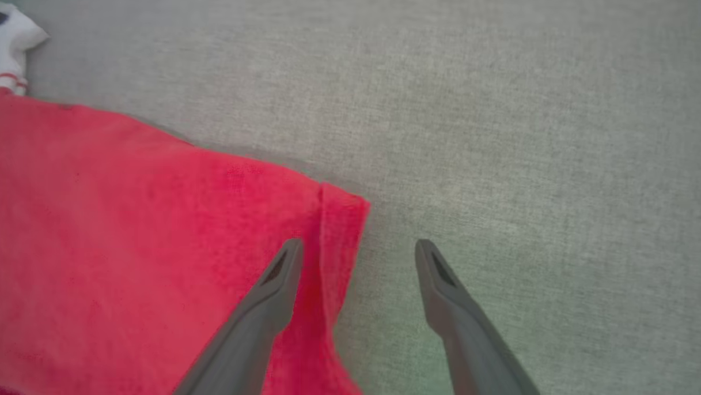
Ranking the surface at x=62, y=143 and the surface at x=394, y=311 by distance from the camera, which comes out farther? The surface at x=62, y=143.
Is it the surface at x=384, y=204 or the surface at x=91, y=90 that's closer to the camera? The closer one is the surface at x=384, y=204.
How much is the distance from the surface at x=62, y=143 to the surface at x=91, y=90? In cm, please. It's about 4.0 centimeters.
What's the camera's distance to the surface at x=53, y=209? In cm, please. The camera is 15.6 centimeters from the surface at x=53, y=209.
Which is nearest the camera out of the surface at x=605, y=101 and the surface at x=94, y=68? Pretty sure it's the surface at x=605, y=101.
